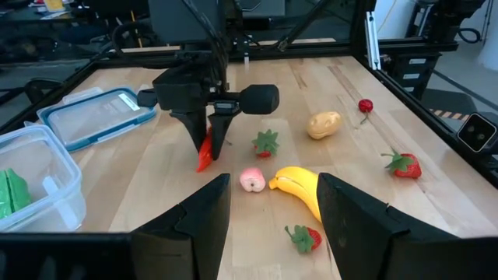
**Question:** In this picture, how far from the camera is the banana at pixel <294, 180>?
[A] 7.4 in [B] 11.7 in [C] 4.7 in [D] 18.3 in
**Answer:** B

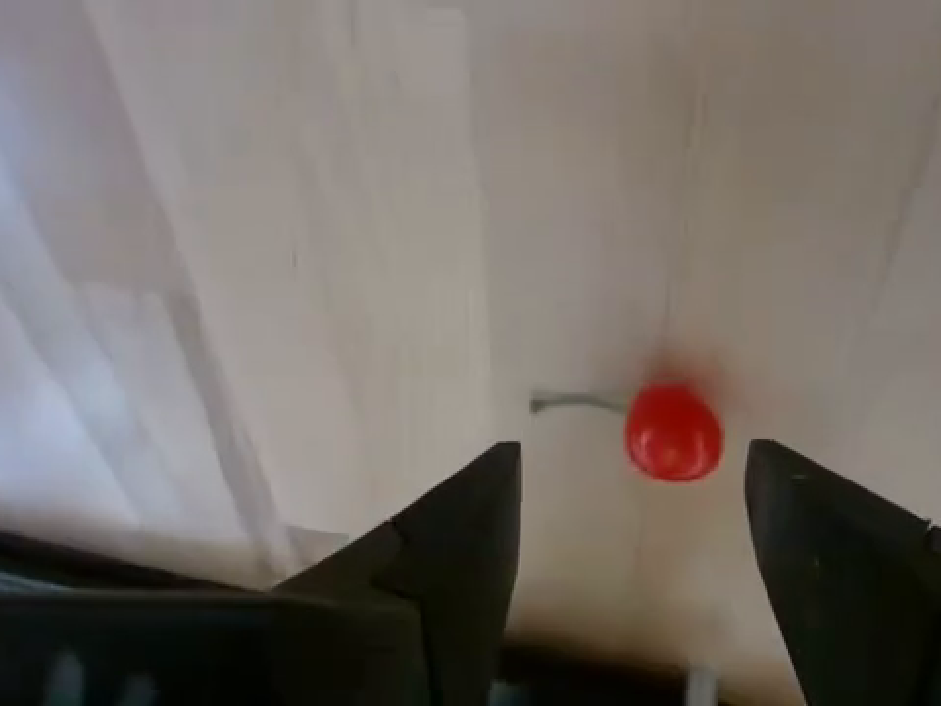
**Question:** In this picture, how far from the camera is the red cherry at pixel <673, 422>?
[A] 6.1 in [B] 3.1 in
**Answer:** A

